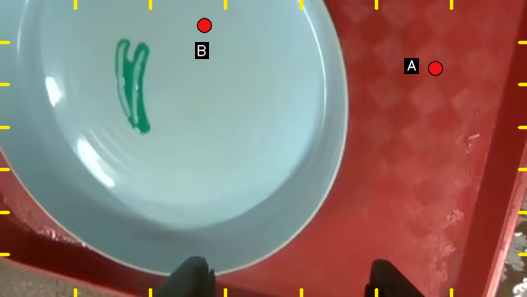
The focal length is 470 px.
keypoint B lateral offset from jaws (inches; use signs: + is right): -1.5
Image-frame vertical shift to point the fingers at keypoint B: up
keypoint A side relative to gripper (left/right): right
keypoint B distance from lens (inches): 8.5
